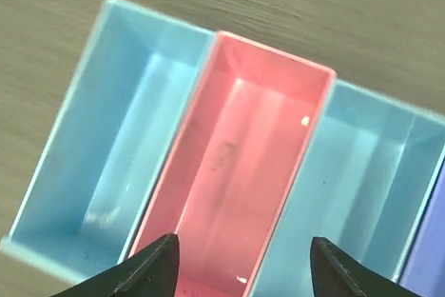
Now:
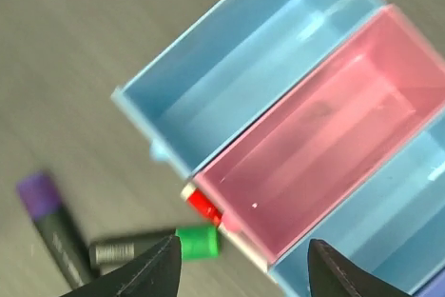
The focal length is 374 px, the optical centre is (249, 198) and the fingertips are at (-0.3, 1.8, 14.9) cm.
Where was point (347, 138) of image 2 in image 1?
[266, 159]
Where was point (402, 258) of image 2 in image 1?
[380, 242]
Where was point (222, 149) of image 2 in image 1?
[138, 227]
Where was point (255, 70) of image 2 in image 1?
[147, 140]
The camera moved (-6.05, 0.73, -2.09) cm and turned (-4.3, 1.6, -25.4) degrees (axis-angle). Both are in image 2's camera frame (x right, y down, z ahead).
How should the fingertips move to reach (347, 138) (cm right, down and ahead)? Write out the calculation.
In image 1: (266, 159)
Lens distortion: small
Corrected for the turn = (266, 159) rotated by (4.3, -1.6, 25.4) degrees = (277, 140)
Disparity in x = 277 - 347 = -70 px
Pixels from centre = 277 - 249 = 28 px
Depth = (focal length * move right - pixels from centre * move ahead) / disparity = (374 * (-6.05) - 28 * (-2.09)) / (-70) = (-2262.7 - (-58.52)) / (-70) = -2204.18 / (-70) = 31.5 cm
Right of the camera = (x - centre x) * depth / focal length = (347 - 249) * 31.5 / 374 = 8.3 cm
Down from the camera = (y - centre y) * depth / focal length = (138 - 198) * 31.5 / 374 = -5.1 cm
Offset = (right, down, depth) - fingertips = (8.3, -5.1, 31.5) - (-0.3, 1.8, 14.9) = (8.6, -6.9, 16.6) cm
Between the fingers? no
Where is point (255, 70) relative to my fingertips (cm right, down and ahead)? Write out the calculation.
In image 1: (147, 140)
Lens distortion: small
Corrected for the turn = (147, 140) rotated by (4.3, -1.6, 25.4) degrees = (176, 70)
Disparity in x = 176 - 255 = -79 px
Pixels from centre = 176 - 249 = -73 px
Depth = (focal length * move right - pixels from centre * move ahead) / disparity = (374 * (-6.05) - (-73) * (-2.09)) / (-79) = (-2262.7 - 152.57) / (-79) = -2415.27 / (-79) = 30.6 cm
Right of the camera = (x - centre x) * depth / focal length = (255 - 249) * 30.6 / 374 = 0.5 cm
Down from the camera = (y - centre y) * depth / focal length = (70 - 198) * 30.6 / 374 = -10.5 cm
Offset = (right, down, depth) - fingertips = (0.5, -10.5, 30.6) - (-0.3, 1.8, 14.9) = (0.8, -12.3, 15.7) cm
Between the fingers? no
